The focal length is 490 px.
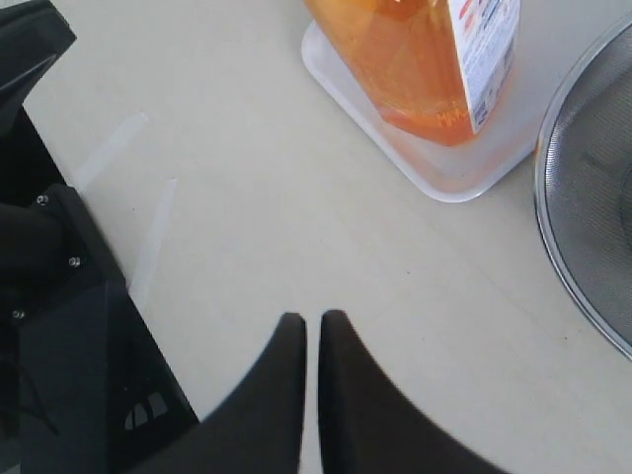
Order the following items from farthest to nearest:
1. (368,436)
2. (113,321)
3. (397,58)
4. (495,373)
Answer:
(113,321) > (495,373) > (397,58) > (368,436)

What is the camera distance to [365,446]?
66 millimetres

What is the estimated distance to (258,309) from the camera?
1.236 feet

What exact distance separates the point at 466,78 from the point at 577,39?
151 millimetres

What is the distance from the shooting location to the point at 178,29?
46.5 centimetres

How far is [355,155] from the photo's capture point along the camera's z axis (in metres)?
0.38

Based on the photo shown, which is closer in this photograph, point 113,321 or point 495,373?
point 495,373

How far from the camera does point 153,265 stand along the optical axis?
16.51 inches

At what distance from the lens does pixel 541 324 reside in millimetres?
307

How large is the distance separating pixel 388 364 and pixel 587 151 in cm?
18.2

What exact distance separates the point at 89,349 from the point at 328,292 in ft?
0.66

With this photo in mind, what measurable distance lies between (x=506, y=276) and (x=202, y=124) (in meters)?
0.28

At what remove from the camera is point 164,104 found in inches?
17.83

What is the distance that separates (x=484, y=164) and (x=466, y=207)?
3.2 centimetres

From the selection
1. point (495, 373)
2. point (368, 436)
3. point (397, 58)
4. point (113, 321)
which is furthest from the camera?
point (113, 321)

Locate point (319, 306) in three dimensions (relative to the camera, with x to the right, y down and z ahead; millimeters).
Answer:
(3, 66, 360)

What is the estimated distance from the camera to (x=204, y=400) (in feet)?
1.23

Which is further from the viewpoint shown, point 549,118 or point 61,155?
point 61,155

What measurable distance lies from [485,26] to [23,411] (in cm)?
44.6

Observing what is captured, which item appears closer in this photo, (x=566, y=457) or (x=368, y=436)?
(x=368, y=436)

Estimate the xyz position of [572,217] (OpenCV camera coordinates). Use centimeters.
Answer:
(14.0, 0.0, 26.6)

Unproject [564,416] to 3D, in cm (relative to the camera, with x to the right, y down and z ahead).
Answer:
(14.9, 11.9, 29.3)

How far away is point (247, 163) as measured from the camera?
0.41 m
